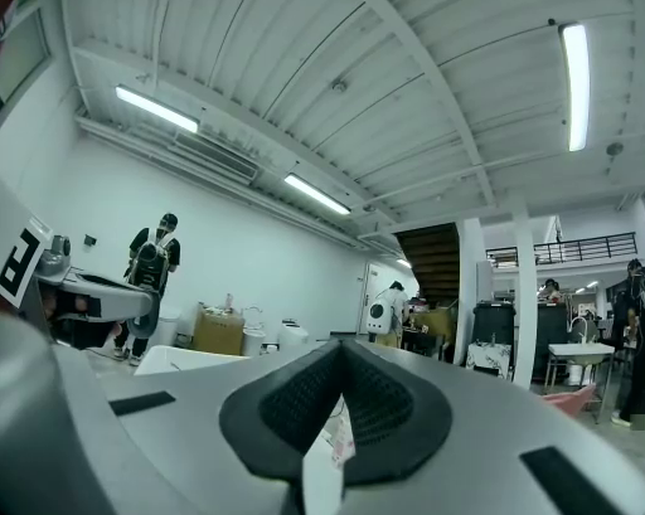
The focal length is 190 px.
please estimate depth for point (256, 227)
Roughly 3.48 metres.

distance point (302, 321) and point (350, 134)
Best guess: 3.58 metres.

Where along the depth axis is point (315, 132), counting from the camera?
Close to 1.99 metres.

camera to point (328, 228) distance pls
Point (328, 228) sits about 3.90 metres away.

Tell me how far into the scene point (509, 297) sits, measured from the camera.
The camera is 5.02 metres from point (509, 297).

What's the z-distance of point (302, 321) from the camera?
I'd say 4.02 metres.

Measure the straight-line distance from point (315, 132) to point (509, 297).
About 8.13 metres, straight-line.

